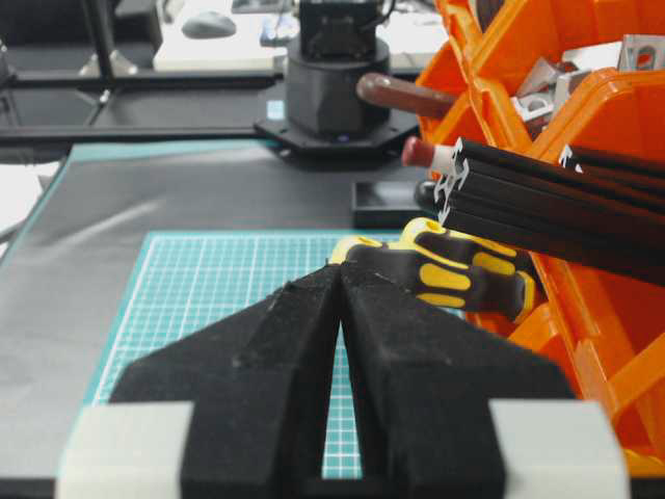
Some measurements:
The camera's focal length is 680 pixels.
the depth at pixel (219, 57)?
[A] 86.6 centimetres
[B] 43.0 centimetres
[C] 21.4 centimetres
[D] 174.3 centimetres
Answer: A
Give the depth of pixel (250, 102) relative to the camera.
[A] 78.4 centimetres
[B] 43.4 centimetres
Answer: A
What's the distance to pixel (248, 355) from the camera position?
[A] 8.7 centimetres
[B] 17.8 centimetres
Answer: A
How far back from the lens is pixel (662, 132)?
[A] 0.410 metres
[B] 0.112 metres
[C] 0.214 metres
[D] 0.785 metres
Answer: C
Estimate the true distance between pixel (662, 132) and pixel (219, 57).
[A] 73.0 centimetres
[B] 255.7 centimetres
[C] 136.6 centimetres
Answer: A
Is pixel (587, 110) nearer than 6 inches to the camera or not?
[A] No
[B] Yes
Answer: A
